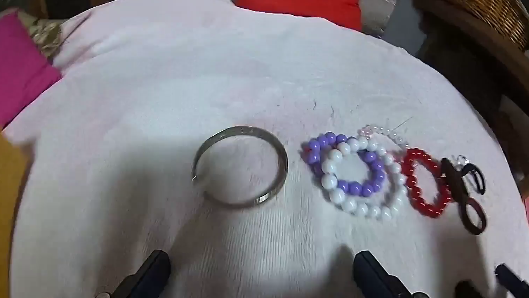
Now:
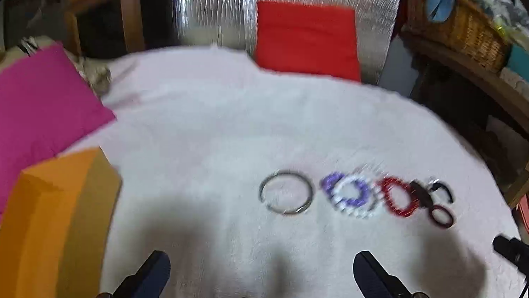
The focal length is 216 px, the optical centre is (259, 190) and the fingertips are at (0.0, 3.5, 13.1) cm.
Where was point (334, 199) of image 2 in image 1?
[325, 181]
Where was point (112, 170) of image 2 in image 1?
[14, 147]
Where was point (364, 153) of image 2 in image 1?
[374, 110]
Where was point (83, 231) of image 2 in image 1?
out of view
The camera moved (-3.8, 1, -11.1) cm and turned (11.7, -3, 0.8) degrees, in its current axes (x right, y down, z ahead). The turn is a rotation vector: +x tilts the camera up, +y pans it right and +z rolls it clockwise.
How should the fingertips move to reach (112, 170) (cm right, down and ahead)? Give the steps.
In image 1: (14, 147)
Lens distortion: too large to triangulate
Depth by eye ≈ 21.7 cm
Right of the camera ≈ -17.8 cm
Down from the camera ≈ -2.4 cm
Offset = (right, down, depth) - fingertips = (-17.8, -2.4, 21.7) - (0.0, 3.5, 13.1) = (-17.8, -5.9, 8.6) cm
Between the fingers? no
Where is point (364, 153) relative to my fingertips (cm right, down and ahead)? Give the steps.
In image 1: (374, 110)
Lens distortion: noticeable, but triangulation still works here
Corrected for the turn = (374, 110) rotated by (-11.7, 3, -0.8) degrees = (381, 154)
Disparity in x = 381 - 364 = 17 px
Pixels from centre = 381 - 259 = 122 px
Depth = (focal length × move right - pixels from centre × move ahead) / disparity = (216 × (-3.8) - 122 × (-11.1)) / 17 = (-820.8 - (-1354.2)) / 17 = 533.4 / 17 = 31.4 cm
Right of the camera ≈ 17.1 cm
Down from the camera ≈ -6.0 cm
Offset = (right, down, depth) - fingertips = (17.1, -6.0, 31.4) - (0.0, 3.5, 13.1) = (17.1, -9.5, 18.3) cm
Between the fingers? no
